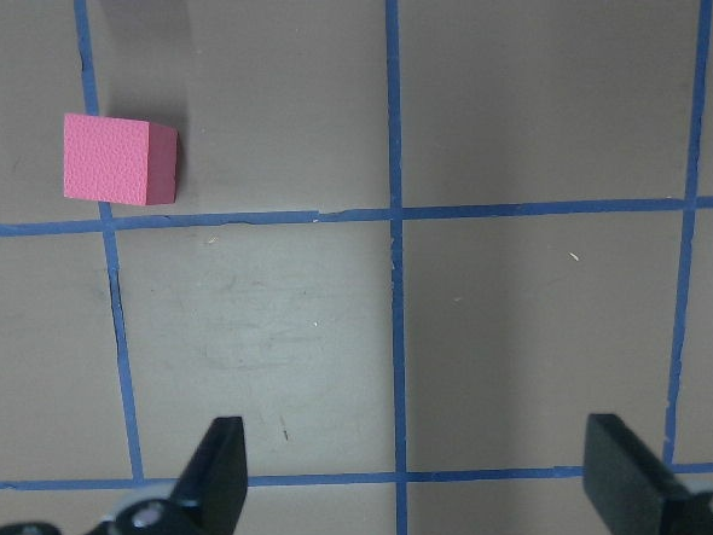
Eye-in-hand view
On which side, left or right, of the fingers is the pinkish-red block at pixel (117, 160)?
Looks like left.

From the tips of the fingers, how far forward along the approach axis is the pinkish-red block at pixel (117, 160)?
Approx. 25.6 cm.

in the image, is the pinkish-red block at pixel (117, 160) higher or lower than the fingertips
In the image, the pinkish-red block at pixel (117, 160) appears higher than the fingertips.

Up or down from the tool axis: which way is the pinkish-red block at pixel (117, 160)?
Move up.

